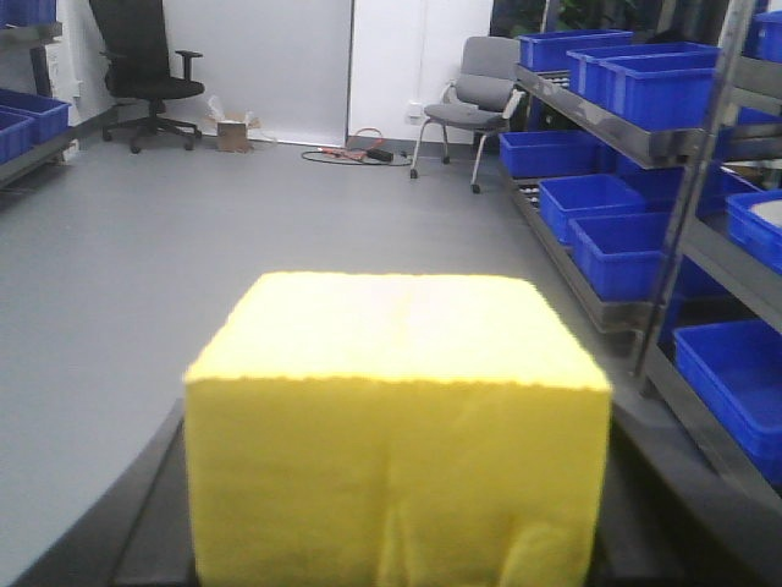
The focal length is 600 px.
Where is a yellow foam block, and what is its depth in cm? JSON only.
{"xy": [397, 368], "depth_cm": 7.5}
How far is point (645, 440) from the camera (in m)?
0.094
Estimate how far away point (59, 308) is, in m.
2.018
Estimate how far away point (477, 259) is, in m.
2.696
